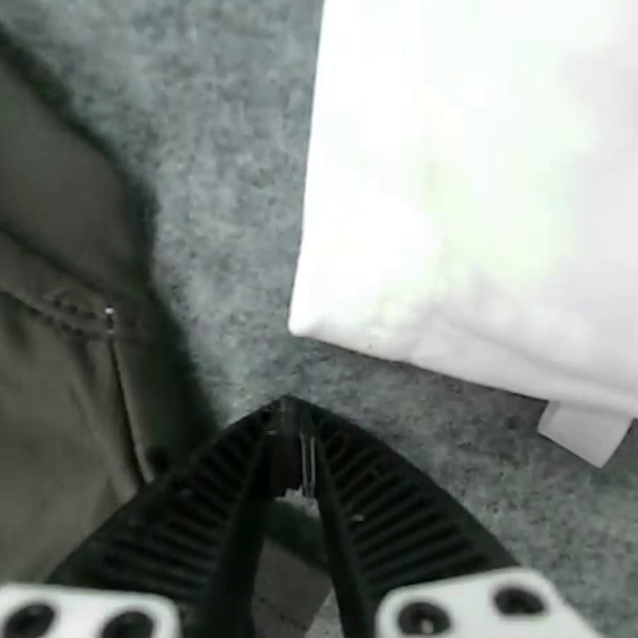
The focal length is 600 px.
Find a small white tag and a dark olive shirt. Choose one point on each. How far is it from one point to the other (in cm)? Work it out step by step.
Small white tag: at (584, 432), depth ~ 11.4 cm
Dark olive shirt: at (5, 372), depth ~ 10.1 cm
Gap in the image plane ~ 10.3 cm
Depth gap = 11.4 - 10.1 = 1.3 cm
Distance = sqrt(gap in the image plane**2 + depth gap**2) = sqrt(10.3**2 + 1.3**2) = 10.4 cm
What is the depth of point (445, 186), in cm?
10.1
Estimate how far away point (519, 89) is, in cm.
9.7
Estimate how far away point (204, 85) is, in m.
0.098
